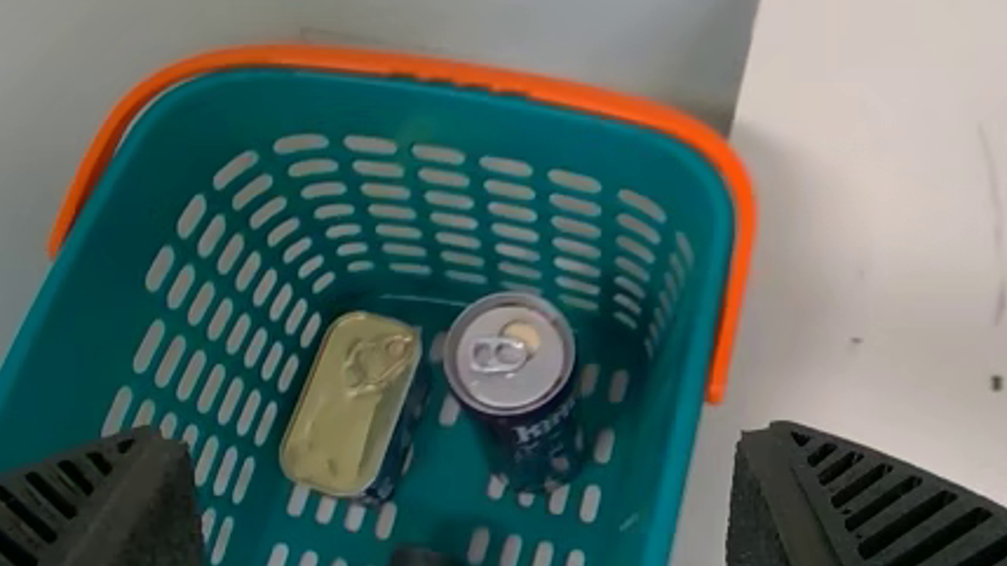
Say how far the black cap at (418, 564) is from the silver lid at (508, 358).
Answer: 13.2 centimeters
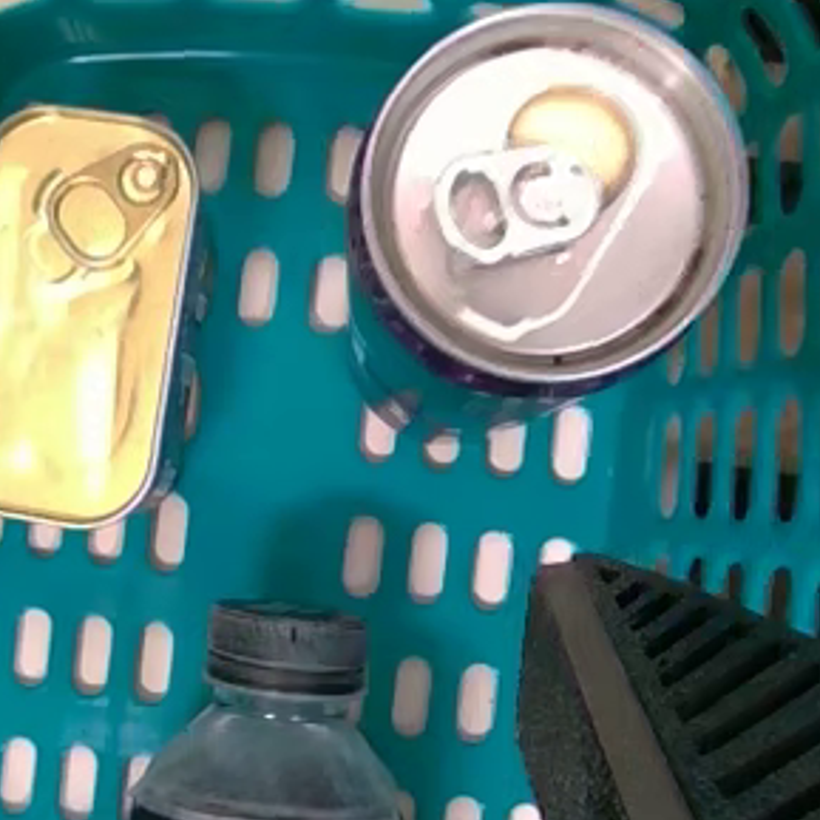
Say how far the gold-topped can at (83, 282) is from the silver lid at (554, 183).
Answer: 13.4 centimeters
